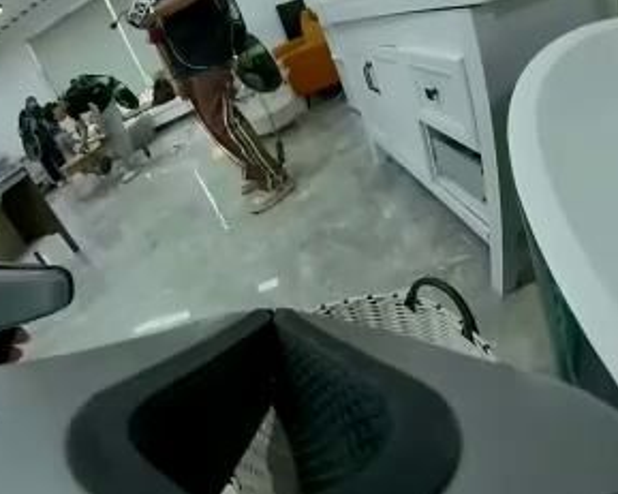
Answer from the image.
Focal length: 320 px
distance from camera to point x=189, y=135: 3.507 metres.
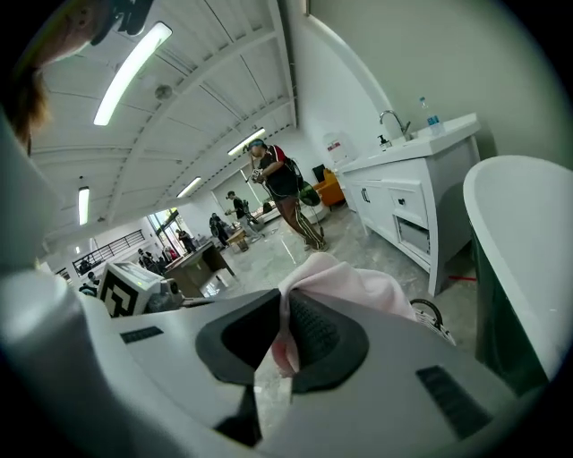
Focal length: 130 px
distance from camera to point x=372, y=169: 0.682 metres.
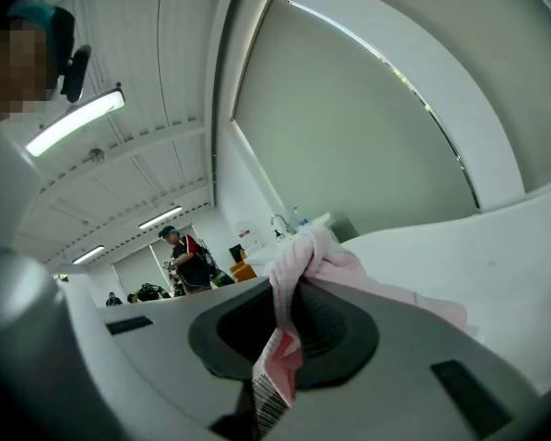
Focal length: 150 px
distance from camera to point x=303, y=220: 1.152 metres.
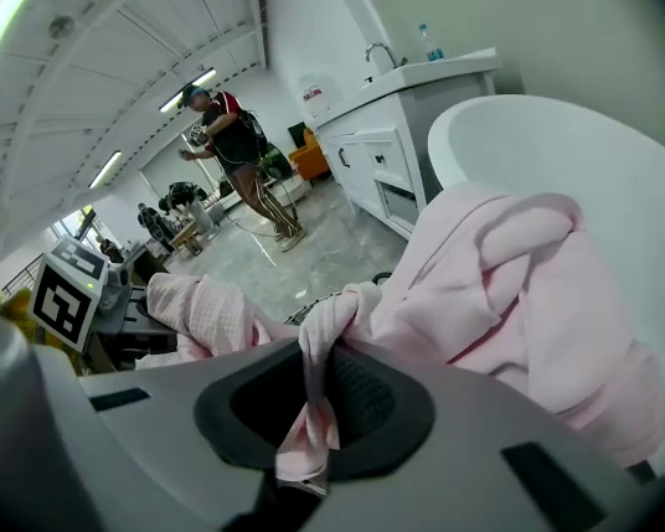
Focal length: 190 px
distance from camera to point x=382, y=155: 0.584 metres.
